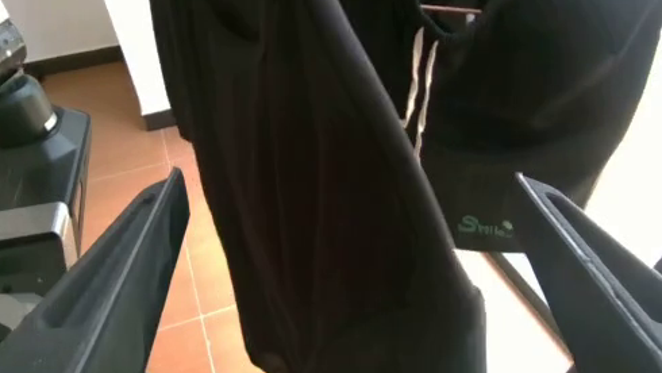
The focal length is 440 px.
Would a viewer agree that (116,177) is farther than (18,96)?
Yes

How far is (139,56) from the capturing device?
1.710 m

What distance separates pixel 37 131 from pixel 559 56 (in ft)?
2.069

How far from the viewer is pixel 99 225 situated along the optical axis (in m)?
1.499

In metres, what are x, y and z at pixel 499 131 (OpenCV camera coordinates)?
(0.204, -0.066, 0.549)

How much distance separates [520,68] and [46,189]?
564 mm

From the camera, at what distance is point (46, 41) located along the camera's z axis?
2178 mm

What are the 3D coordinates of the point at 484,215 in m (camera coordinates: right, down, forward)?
(0.221, 0.044, 0.645)

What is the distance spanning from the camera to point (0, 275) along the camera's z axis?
0.439 m

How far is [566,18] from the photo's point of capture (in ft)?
1.499

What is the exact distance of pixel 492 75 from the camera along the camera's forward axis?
510mm

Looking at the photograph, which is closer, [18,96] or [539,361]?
[18,96]

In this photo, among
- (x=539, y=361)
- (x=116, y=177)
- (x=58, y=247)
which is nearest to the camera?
(x=58, y=247)

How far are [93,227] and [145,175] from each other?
291 mm

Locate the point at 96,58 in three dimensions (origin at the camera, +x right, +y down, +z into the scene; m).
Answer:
(-1.258, -0.681, 2.311)

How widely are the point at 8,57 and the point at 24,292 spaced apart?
272 mm

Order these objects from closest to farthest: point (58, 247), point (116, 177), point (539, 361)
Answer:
point (58, 247), point (539, 361), point (116, 177)

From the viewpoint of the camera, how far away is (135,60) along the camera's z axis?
1.711 m

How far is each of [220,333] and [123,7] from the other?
1212 mm

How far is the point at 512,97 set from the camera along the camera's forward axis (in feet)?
1.698

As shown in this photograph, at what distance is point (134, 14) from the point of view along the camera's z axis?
1608 millimetres

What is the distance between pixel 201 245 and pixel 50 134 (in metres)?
0.905
